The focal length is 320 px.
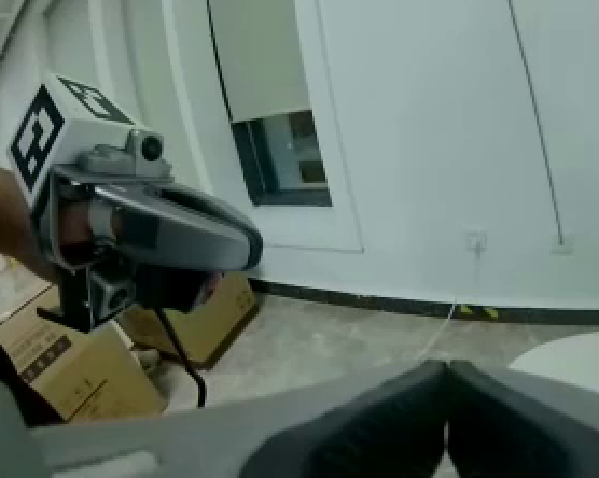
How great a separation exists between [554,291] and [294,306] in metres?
1.381

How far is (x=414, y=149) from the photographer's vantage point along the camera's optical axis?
1.171 metres

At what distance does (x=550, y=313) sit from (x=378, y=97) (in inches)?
46.14

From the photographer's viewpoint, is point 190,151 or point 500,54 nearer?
point 500,54

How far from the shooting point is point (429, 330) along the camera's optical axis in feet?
4.596

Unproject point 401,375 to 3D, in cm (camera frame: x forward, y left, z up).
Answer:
(10.3, -3.1, -4.6)

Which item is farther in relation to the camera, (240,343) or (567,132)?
(240,343)

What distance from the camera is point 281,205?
7.156 ft

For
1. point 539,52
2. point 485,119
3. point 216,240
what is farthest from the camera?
point 485,119

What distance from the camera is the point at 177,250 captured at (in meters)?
0.201

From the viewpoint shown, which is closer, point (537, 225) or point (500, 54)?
point (500, 54)

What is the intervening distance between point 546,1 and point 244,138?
1.853m

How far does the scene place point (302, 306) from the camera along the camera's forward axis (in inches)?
75.66

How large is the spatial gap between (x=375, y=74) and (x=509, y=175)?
647 mm

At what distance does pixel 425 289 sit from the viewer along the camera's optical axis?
1.447 metres

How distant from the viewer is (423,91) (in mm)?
1047

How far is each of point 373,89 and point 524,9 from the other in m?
0.631

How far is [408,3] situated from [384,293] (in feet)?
4.245

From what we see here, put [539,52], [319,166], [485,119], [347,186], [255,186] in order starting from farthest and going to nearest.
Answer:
[255,186] > [319,166] > [347,186] > [485,119] > [539,52]

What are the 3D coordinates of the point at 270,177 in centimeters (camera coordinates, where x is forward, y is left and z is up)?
(230.4, 20.5, 40.9)

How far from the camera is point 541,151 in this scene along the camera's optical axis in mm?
867

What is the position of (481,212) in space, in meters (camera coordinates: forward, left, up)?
(1.111, -0.684, 0.095)

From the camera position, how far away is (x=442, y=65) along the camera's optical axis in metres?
0.961
